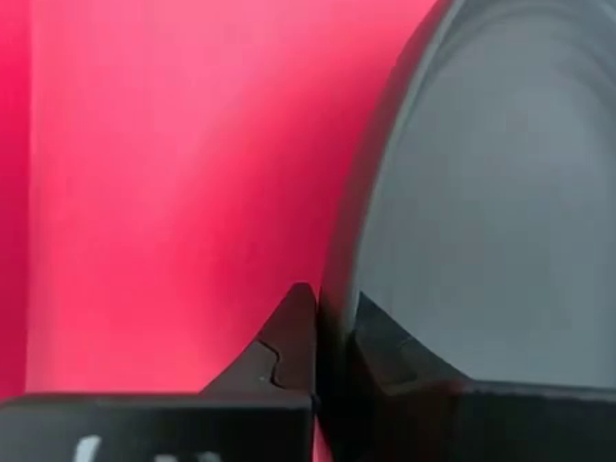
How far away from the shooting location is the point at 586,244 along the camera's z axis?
156mm

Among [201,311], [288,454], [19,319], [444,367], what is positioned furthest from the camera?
[201,311]

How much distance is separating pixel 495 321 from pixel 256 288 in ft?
0.244

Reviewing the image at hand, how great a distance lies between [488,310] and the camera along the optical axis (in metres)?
0.139

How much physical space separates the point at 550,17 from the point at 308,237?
0.098 meters

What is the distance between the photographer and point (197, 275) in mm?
136

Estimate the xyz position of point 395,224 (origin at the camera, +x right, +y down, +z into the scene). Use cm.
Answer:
(2.2, -0.2, 11.9)

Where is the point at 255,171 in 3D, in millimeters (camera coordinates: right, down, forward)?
(-17, -19, 140)

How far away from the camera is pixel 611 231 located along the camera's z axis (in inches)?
6.32

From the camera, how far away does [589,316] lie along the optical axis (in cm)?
16.0

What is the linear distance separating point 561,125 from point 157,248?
130mm

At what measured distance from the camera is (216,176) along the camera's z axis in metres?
0.135

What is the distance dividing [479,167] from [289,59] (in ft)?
0.217

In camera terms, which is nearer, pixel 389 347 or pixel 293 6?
pixel 389 347

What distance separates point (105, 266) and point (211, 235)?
3.2 cm

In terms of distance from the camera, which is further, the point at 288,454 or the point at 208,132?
the point at 208,132

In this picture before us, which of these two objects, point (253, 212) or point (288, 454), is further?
point (253, 212)

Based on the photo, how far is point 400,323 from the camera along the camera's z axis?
0.123 meters

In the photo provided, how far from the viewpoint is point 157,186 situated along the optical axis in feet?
0.419

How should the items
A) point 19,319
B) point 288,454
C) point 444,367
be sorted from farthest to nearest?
point 19,319
point 444,367
point 288,454

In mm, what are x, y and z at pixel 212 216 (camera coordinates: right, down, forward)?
(-30, -4, 136)

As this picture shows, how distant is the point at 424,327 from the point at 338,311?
52 mm

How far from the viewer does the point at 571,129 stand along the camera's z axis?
0.481 ft
